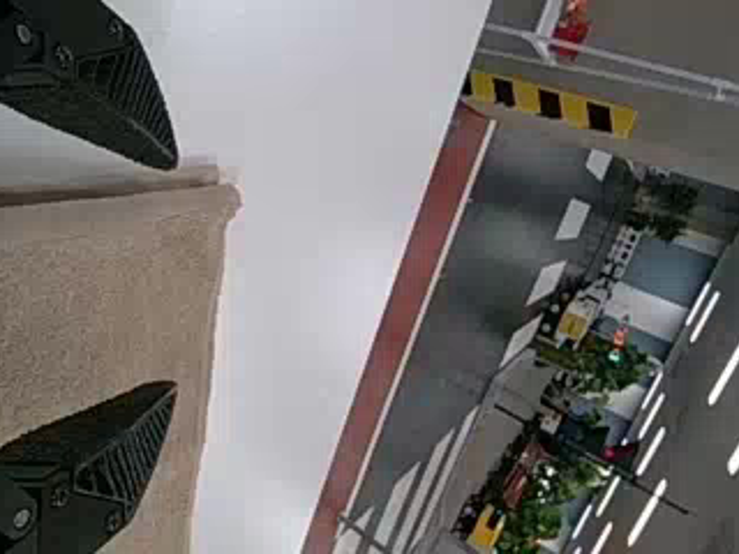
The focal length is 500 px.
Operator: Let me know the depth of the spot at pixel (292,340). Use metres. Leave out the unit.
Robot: 0.45
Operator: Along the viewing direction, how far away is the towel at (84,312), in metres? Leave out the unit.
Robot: 0.25
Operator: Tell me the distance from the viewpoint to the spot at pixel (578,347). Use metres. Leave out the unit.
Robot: 8.78
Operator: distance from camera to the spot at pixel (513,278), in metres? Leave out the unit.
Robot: 5.25
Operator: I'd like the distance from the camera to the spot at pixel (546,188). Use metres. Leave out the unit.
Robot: 4.82
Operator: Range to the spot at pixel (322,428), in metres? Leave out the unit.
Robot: 0.57
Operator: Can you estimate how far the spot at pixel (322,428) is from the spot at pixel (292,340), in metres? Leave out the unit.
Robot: 0.17
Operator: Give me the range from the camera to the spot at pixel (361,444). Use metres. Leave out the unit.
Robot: 3.36
